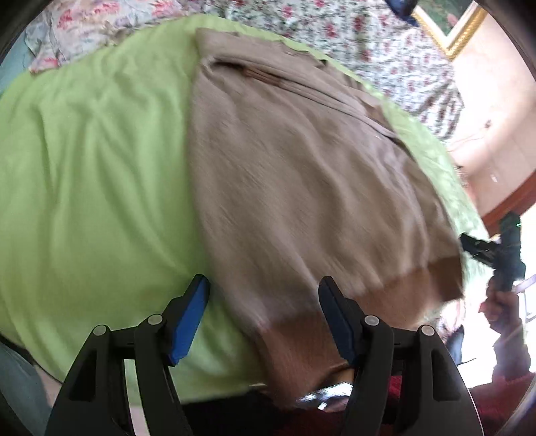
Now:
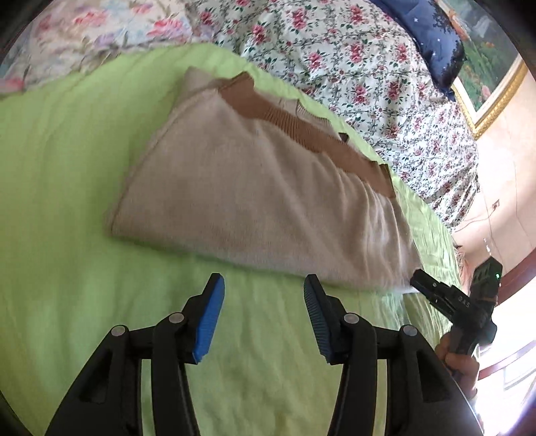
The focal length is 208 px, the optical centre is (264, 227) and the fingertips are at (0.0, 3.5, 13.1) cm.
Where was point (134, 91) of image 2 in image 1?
[159, 51]
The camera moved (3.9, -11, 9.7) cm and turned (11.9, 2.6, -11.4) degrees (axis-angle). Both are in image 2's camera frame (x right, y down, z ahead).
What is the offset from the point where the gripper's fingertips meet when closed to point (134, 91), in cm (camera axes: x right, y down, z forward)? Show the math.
In image 1: (159, 51)
Lens distortion: too large to triangulate
Depth ~ 18.3 cm
Right of the camera ~ -16.4 cm
Down from the camera ~ -17.3 cm
From the fingertips = (right, down, depth) - fingertips = (-16.4, -17.3, 18.3) - (0.0, 3.5, 13.1) = (-16.4, -20.8, 5.2) cm
Between the fingers? no
